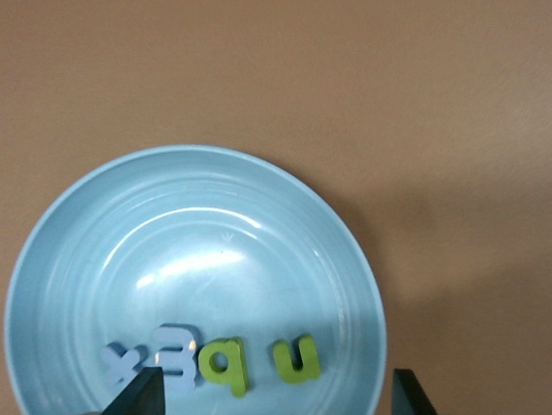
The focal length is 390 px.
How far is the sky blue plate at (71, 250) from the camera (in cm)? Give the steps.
Real size ≈ 19.6 cm
Edges: (5, 312), (383, 312)
Size in the image = 383 − 5 = 378 px
Distance = focal length × real size ÷ size in the image = 390 × 19.6 ÷ 378 = 20.2 cm
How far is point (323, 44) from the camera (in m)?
0.210
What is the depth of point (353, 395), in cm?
20.0
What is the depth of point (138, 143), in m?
0.221
